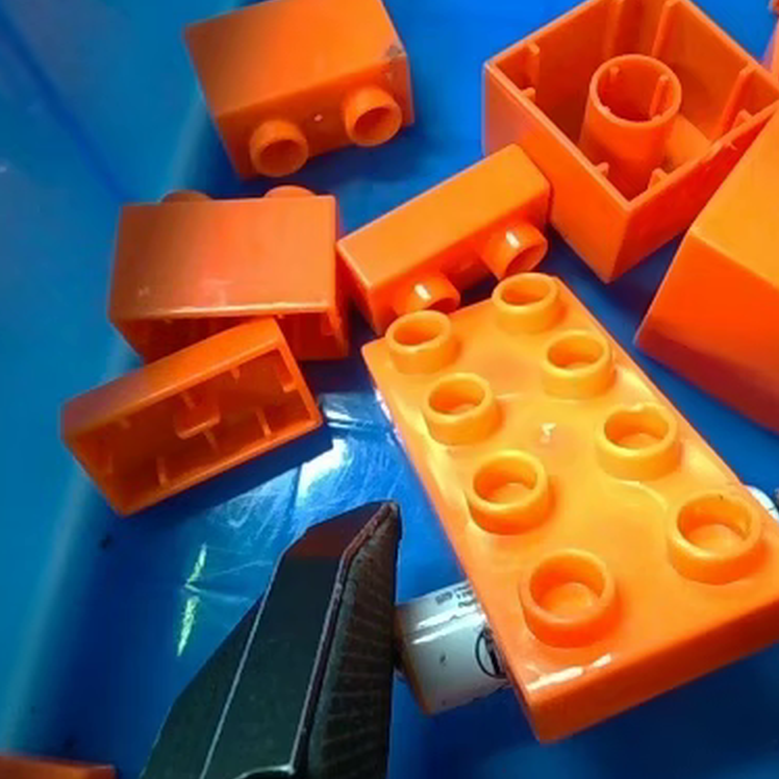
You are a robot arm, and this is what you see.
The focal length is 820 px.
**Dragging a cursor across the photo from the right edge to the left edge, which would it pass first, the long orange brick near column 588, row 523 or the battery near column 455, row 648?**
the long orange brick

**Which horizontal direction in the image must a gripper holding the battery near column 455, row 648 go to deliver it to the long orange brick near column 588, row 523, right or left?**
right

